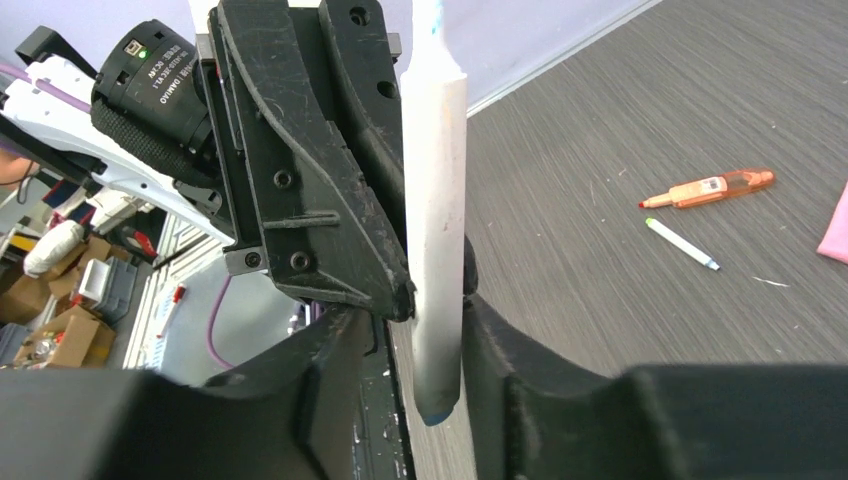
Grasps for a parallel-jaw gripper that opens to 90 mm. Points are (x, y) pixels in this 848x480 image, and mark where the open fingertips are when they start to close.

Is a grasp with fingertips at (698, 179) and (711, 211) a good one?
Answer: Yes

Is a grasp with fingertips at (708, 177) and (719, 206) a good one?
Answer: Yes

